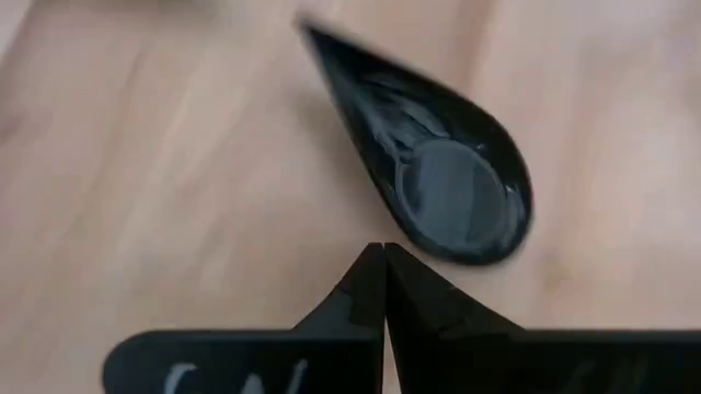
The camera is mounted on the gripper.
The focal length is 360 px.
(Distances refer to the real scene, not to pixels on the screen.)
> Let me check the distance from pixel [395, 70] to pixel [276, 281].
7.6 cm
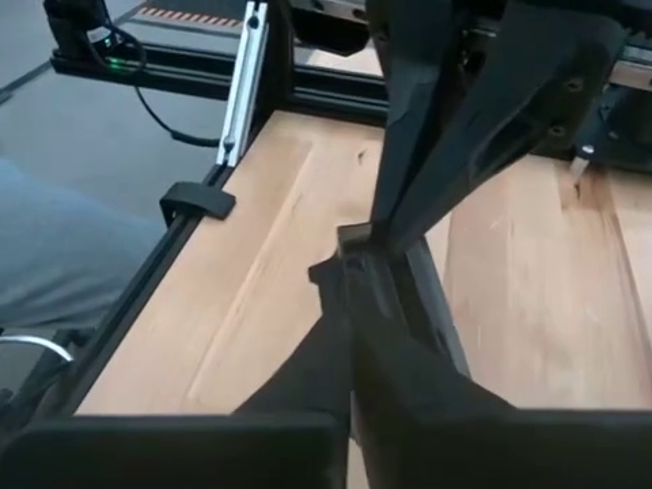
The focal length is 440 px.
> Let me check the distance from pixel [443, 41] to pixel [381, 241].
6.0 cm
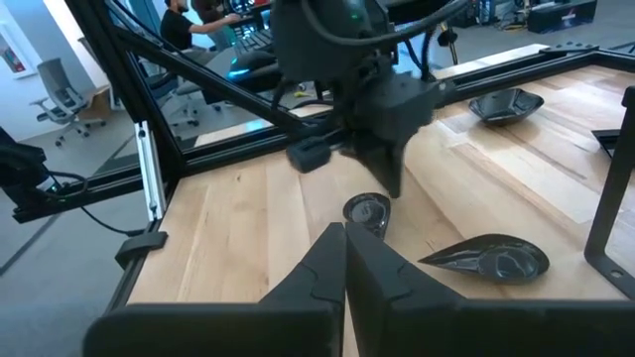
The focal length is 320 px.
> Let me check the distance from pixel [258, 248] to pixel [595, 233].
29.0 cm
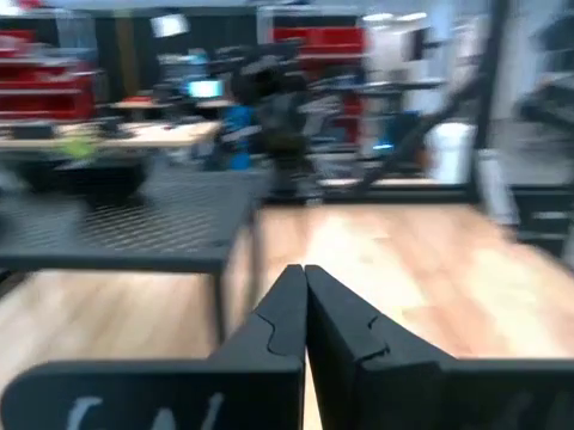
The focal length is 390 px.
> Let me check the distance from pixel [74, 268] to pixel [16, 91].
314.5 cm
